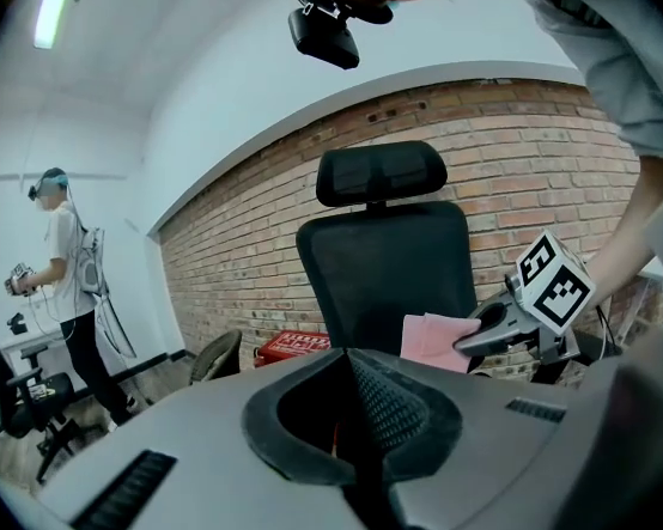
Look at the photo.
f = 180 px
Verify: the surface at (236, 235) has smaller depth from the camera than the surface at (454, 243).

nope

Could you check which is nearer to the camera, the surface at (356, 128) or the surface at (414, 142)? Reply in plain English.

The surface at (414, 142) is closest.

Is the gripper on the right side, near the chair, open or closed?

Closed on a pink cloth

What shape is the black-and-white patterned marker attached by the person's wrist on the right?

A cube

Please report how much more distance separates the camera from the surface at (186, 169) than from the cloth located at (437, 341). (in centimeters) Reply in plain English.

Looks like 64.1 cm.

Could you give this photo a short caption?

A hand-held gripper holds a pink cloth by a black office chair in a room with a brick wall.

